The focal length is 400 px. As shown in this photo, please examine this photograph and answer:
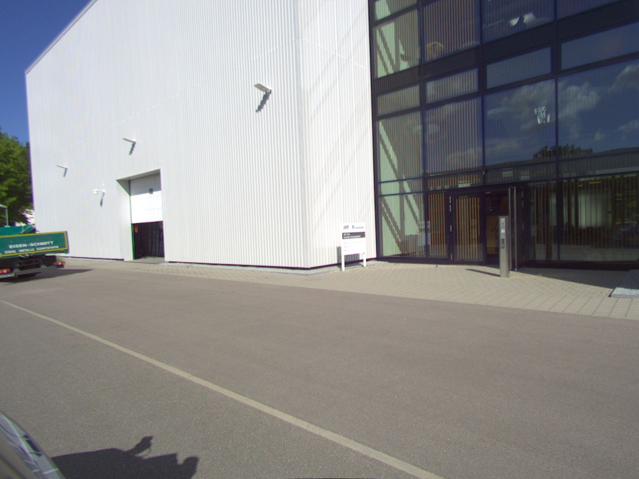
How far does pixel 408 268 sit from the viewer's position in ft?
43.6

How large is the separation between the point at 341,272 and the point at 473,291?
17.0 feet

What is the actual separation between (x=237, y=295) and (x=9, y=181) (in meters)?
47.4

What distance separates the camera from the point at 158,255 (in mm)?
25393

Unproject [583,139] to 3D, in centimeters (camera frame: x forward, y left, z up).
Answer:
(1064, -724, 265)

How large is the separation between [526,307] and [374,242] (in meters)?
9.03

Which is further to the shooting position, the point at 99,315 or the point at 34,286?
the point at 34,286

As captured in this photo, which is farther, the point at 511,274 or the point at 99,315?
the point at 511,274

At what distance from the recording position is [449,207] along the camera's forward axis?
13.4 m

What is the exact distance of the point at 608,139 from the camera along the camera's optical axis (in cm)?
1033

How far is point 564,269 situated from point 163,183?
1649 cm

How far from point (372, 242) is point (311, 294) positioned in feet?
22.2

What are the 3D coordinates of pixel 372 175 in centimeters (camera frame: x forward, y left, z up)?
(1529, -204, 239)

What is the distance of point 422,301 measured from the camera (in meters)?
7.48

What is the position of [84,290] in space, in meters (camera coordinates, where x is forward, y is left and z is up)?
(12.03, 6.91, -1.47)

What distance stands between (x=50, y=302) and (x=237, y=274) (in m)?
5.25

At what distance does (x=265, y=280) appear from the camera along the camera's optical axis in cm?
1164

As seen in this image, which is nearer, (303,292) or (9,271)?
(303,292)

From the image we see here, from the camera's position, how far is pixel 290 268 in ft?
43.3

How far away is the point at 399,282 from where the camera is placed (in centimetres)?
1002

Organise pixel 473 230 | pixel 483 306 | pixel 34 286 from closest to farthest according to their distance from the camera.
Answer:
pixel 483 306
pixel 473 230
pixel 34 286

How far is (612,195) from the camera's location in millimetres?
10297

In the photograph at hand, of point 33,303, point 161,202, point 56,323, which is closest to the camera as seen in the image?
point 56,323
